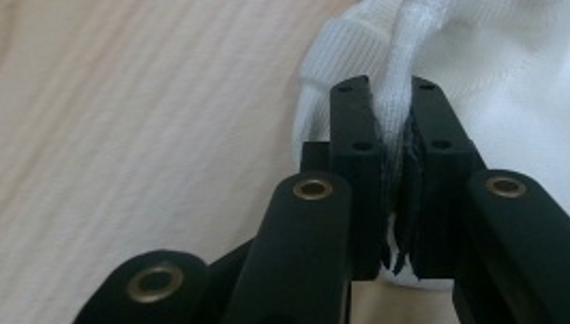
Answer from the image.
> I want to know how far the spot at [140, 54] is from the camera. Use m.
Depth: 0.128 metres.
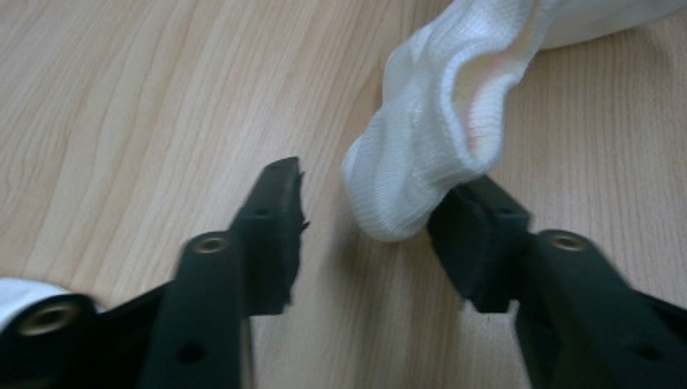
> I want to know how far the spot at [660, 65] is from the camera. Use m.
Depth: 0.128 metres.
